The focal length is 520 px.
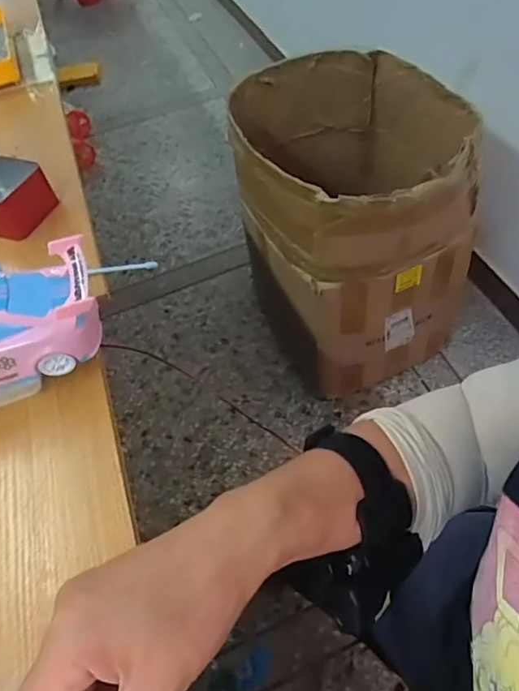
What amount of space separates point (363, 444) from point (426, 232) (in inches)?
27.71

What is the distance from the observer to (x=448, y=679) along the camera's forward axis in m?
0.34

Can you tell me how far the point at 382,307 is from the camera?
3.333ft

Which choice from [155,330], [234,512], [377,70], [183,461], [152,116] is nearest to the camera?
[234,512]

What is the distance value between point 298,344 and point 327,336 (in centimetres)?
30.9

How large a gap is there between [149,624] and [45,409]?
272 millimetres

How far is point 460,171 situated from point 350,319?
1.085ft

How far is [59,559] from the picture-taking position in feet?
1.20

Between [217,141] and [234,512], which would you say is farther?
[217,141]

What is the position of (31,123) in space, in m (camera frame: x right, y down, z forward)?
(-0.306, -0.300, 0.706)

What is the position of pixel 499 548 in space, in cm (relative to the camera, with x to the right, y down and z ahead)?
(10.6, 9.0, 22.5)

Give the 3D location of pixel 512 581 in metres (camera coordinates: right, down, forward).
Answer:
(0.107, 0.099, 0.213)

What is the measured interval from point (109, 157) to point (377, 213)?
1.14m

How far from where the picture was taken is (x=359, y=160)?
122.3 centimetres

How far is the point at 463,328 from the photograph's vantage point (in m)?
1.29

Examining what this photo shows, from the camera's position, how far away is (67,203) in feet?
1.93

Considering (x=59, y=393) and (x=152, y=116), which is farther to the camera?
(x=152, y=116)

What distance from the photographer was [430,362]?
123.4cm

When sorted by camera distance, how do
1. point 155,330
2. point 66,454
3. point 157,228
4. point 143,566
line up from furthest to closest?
point 157,228, point 155,330, point 66,454, point 143,566

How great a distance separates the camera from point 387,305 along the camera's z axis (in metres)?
1.02

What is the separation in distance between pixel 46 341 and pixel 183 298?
1061mm

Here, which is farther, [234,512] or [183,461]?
[183,461]

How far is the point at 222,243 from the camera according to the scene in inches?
61.05
